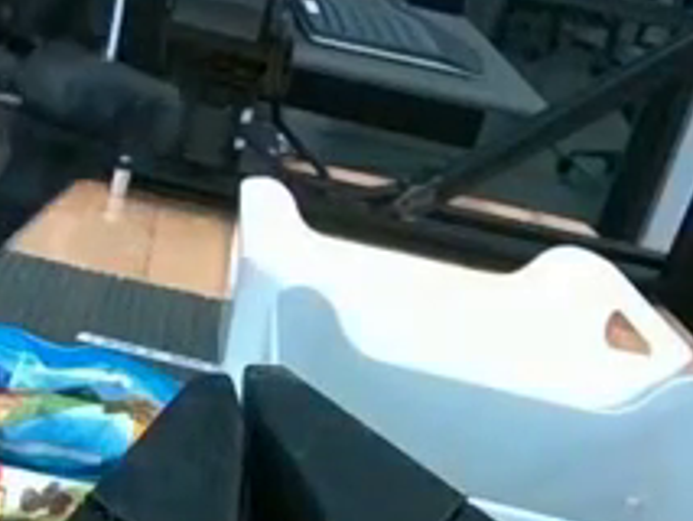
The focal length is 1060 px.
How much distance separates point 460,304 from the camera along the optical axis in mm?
545

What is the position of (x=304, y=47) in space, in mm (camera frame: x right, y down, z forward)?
(-50, -234, 1167)

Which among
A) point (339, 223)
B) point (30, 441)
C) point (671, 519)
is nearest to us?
point (30, 441)

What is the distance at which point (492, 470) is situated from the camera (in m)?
0.489

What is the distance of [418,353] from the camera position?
0.482 m

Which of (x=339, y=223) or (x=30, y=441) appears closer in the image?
(x=30, y=441)

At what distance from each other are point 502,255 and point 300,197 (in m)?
0.156

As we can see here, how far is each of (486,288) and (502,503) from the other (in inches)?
5.08

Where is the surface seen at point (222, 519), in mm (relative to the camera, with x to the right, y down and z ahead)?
(-9, 18, 72)

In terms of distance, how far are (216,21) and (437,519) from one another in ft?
2.084

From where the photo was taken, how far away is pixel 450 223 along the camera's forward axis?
0.849 metres

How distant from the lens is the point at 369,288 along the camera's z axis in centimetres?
51.3

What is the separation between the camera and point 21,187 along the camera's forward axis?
39.0 centimetres

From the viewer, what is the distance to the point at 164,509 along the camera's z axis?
0.235 ft

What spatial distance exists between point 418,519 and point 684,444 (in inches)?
17.12

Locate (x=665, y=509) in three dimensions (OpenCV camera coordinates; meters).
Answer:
(0.130, 0.105, 0.488)

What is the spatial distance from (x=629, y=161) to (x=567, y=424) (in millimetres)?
3425

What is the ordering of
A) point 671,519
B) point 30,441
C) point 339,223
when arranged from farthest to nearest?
1. point 339,223
2. point 671,519
3. point 30,441

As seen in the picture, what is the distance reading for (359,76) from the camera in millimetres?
1148

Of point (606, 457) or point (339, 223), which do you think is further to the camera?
point (339, 223)

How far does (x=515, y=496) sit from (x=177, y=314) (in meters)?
0.212

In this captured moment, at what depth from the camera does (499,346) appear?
51.1 centimetres
